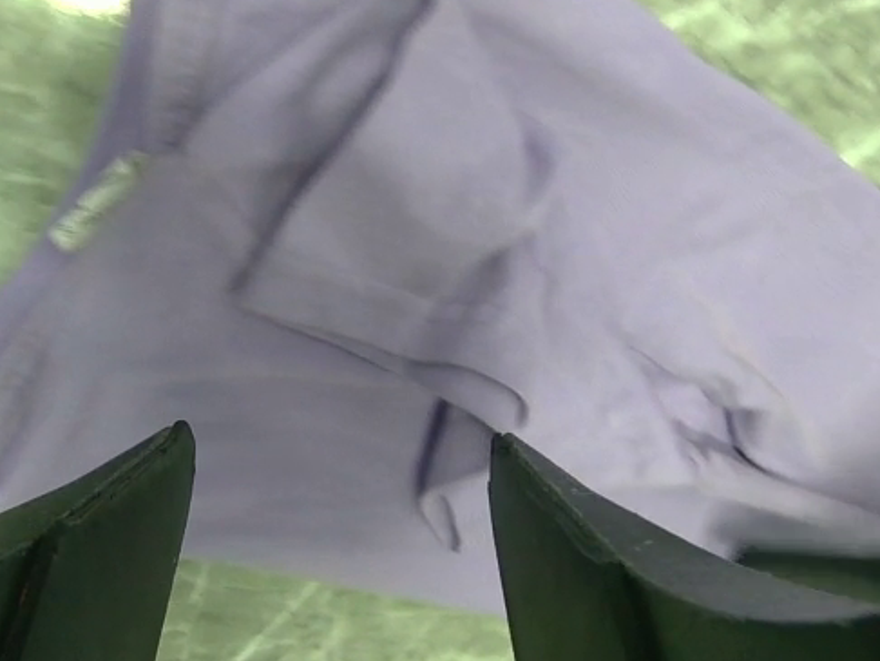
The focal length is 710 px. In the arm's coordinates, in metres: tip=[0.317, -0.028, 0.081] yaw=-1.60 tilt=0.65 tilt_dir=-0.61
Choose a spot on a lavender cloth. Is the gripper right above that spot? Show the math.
Lavender cloth: at (428, 201)
Where the gripper would land: (256, 343)
Gap right in the picture ≈ 0.052 m
Gap up in the picture ≈ 0.041 m
Picture right, in the arm's axes = (cos(yaw), sin(yaw)) = (cos(-1.60), sin(-1.60)) = (-0.029, -1.000)
Picture up, in the arm's axes = (-sin(yaw), cos(yaw)) = (1.000, -0.029)
Move = gap right × picture right + gap up × picture up = 0.052 × (-0.029, -1.000) + 0.041 × (1.000, -0.029) = (0.039, -0.053) m
Goal = tip + move = (0.317, -0.028) + (0.039, -0.053) = (0.356, -0.081) m
Length of the move = √(0.039² + (-0.053)²) = 0.066 m
Lined up (within 0.02 m)? 0.066 ≥ 0.02, so no
